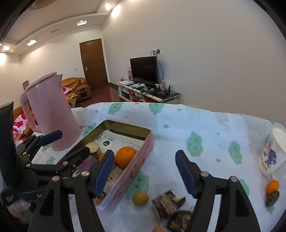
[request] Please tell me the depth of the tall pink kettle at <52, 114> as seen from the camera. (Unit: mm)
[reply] 228 millimeters
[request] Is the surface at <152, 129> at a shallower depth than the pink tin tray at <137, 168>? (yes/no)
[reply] no
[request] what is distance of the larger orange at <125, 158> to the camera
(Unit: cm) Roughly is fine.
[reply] 20 centimeters
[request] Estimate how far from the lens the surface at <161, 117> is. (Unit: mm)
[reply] 295 millimeters
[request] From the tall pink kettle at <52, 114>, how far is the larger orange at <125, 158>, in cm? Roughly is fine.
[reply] 24 centimeters
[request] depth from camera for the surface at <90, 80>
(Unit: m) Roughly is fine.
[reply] 3.65 meters
